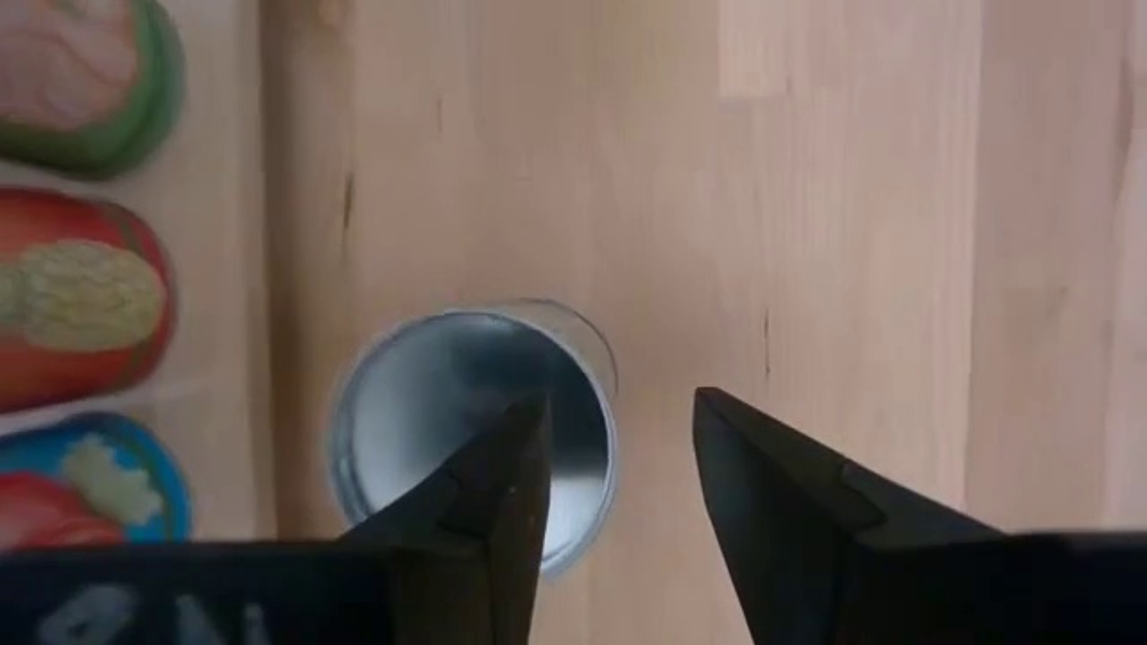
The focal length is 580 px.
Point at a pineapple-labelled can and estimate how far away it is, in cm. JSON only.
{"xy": [85, 276], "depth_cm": 15.1}
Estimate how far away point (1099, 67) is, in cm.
21.1
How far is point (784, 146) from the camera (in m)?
0.222
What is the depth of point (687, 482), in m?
0.229
